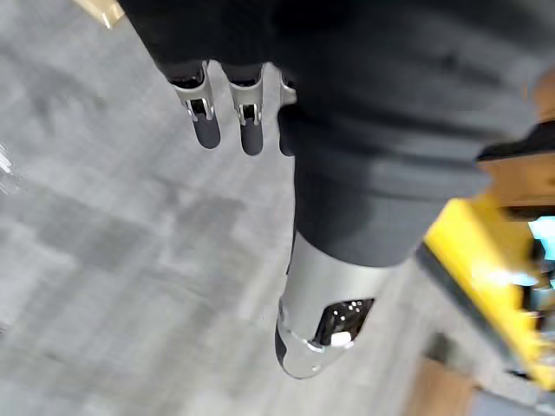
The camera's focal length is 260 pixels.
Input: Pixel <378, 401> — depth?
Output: That's 91.7 centimeters.
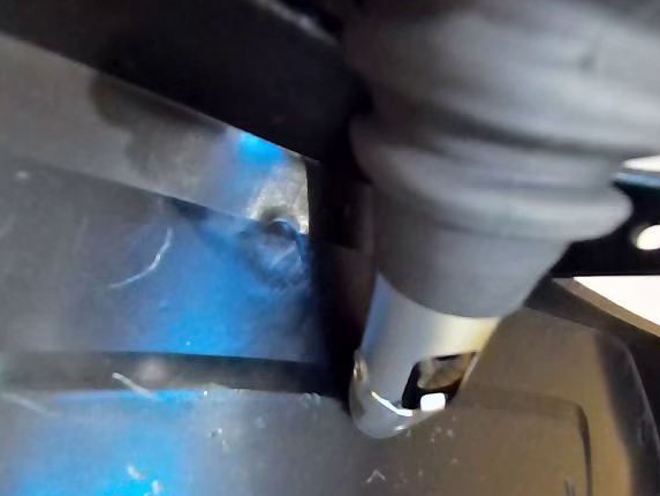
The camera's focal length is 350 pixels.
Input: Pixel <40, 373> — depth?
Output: That's 8.0 centimeters.
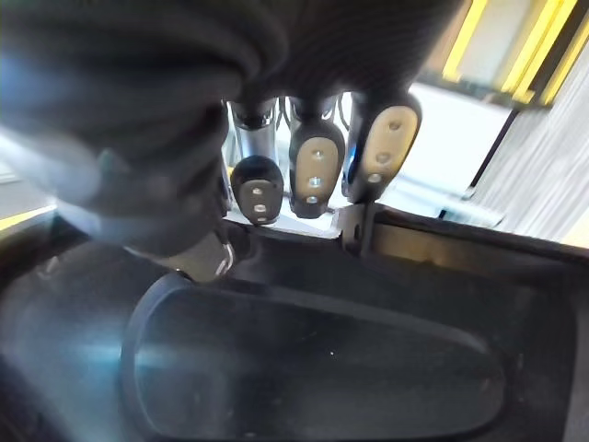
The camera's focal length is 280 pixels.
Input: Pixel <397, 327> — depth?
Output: That's 15.7 centimeters.
